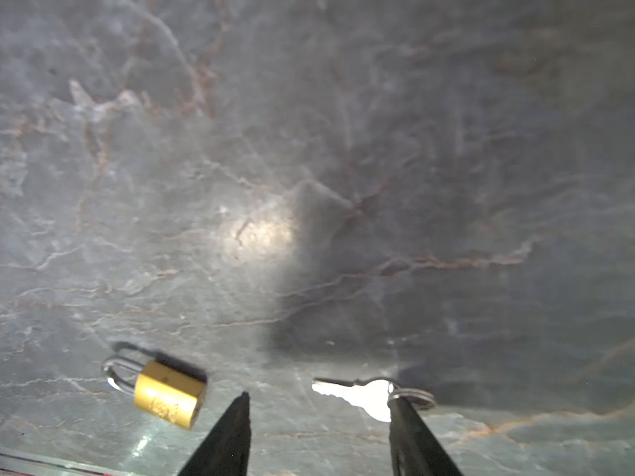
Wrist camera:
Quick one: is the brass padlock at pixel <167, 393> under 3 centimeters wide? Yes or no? yes
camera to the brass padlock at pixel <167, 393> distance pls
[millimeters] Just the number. 111
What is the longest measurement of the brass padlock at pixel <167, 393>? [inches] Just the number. 2
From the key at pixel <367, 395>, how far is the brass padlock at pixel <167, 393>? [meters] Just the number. 0.08
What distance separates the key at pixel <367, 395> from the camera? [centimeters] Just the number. 10
